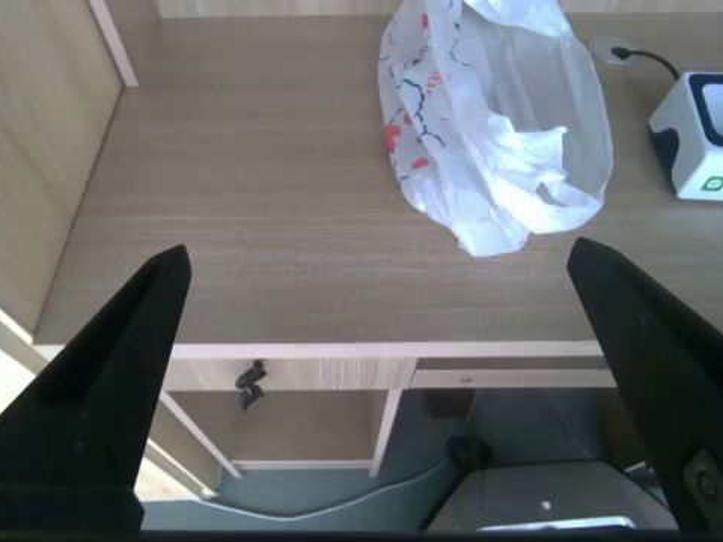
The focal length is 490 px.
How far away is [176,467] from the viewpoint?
2.412ft

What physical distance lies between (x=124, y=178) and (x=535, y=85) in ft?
1.423

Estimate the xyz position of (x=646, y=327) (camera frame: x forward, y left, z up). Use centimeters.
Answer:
(9.9, -5.5, -1.1)

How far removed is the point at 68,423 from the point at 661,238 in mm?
508

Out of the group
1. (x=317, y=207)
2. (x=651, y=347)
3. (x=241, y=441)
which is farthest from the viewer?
(x=241, y=441)

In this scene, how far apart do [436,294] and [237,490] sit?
74.2 cm

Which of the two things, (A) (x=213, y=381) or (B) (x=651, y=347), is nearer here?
(B) (x=651, y=347)

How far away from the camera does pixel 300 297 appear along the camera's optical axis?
409 mm

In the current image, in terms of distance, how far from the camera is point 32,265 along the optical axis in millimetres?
378

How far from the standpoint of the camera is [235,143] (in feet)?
1.663

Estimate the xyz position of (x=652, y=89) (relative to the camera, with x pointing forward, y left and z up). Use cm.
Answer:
(58.8, -33.1, 20.7)

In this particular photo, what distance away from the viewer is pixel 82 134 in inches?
18.04

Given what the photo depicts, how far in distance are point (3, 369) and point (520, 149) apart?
42.4cm

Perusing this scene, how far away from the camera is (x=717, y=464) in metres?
0.081

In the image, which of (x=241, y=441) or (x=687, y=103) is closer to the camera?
(x=687, y=103)

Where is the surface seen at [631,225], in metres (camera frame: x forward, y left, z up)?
(0.474, -0.249, 0.042)

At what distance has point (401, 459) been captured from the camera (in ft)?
3.306

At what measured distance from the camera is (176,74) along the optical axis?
56.7cm

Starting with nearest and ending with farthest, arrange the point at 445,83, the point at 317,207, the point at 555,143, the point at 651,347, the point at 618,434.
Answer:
the point at 651,347, the point at 555,143, the point at 445,83, the point at 317,207, the point at 618,434

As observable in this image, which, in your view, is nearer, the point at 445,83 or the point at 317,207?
the point at 445,83

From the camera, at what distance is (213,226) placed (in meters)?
0.445

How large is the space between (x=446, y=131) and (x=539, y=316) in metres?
0.170

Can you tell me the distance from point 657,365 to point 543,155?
283mm
